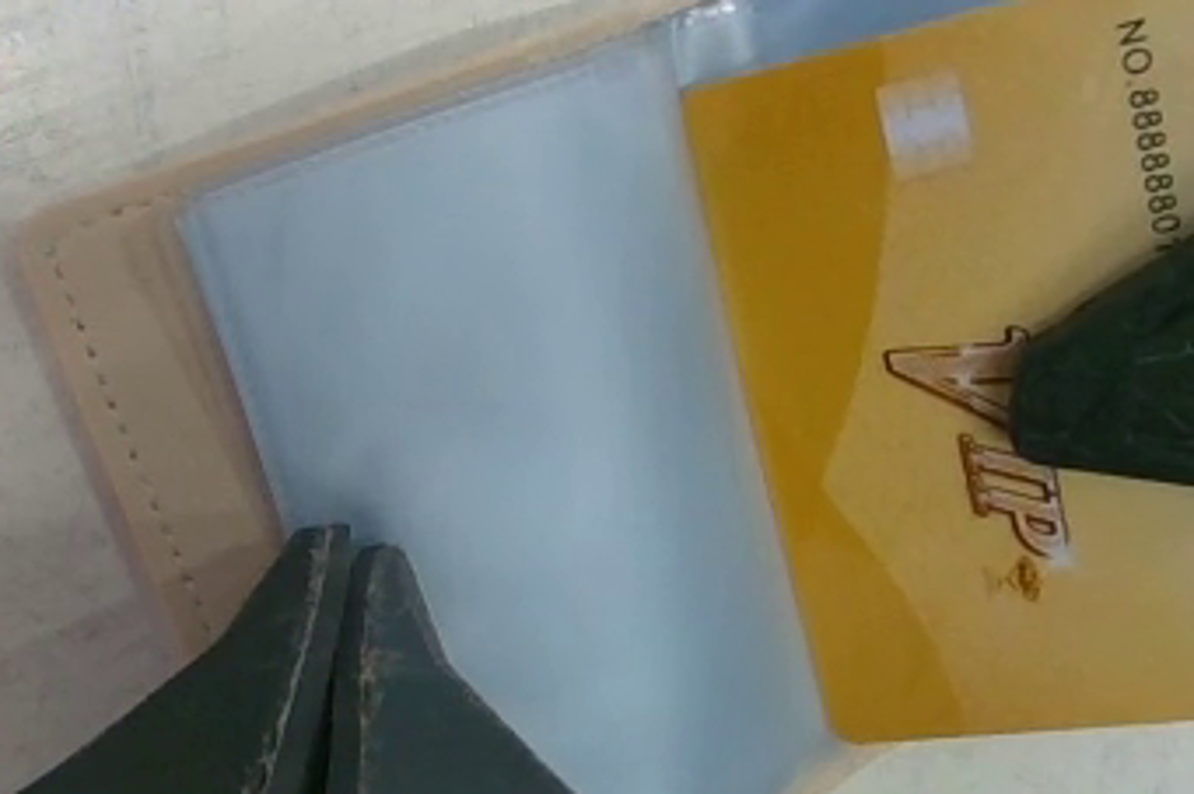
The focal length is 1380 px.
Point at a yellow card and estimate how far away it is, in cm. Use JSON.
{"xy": [919, 190], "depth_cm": 14.9}
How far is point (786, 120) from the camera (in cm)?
15.4
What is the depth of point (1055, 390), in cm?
14.5
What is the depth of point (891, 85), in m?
0.147
